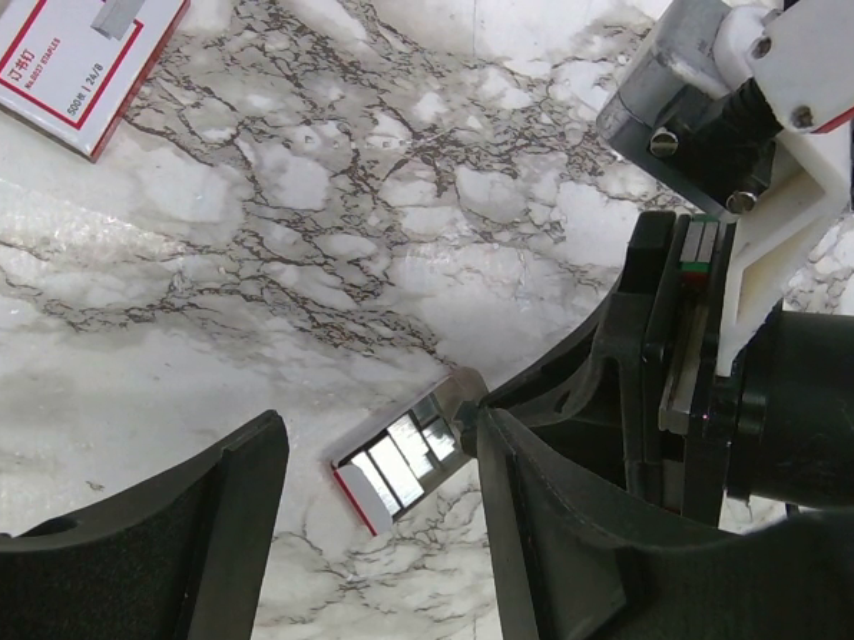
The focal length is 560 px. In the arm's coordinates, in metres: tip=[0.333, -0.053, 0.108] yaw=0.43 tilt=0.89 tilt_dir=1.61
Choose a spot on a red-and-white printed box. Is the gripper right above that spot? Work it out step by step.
Red-and-white printed box: pixel (66, 63)
Where the gripper would land: (292, 380)
Gap right in the picture ~ -0.075 m
Gap up in the picture ~ 0.109 m
Picture right, in the arm's axes = (cos(yaw), sin(yaw)) = (cos(0.43), sin(0.43)) = (0.909, 0.417)
Picture up, in the arm's axes = (-sin(yaw), cos(yaw)) = (-0.417, 0.909)
Move = gap right * picture right + gap up * picture up = -0.075 * (0.909, 0.417) + 0.109 * (-0.417, 0.909) = (-0.114, 0.068) m
Goal = tip + move = (0.333, -0.053) + (-0.114, 0.068) = (0.219, 0.015) m
Distance to move = sqrt((-0.114)**2 + 0.068**2) = 0.133 m
Lined up (within 0.02 m)? 0.133 >= 0.02, so no
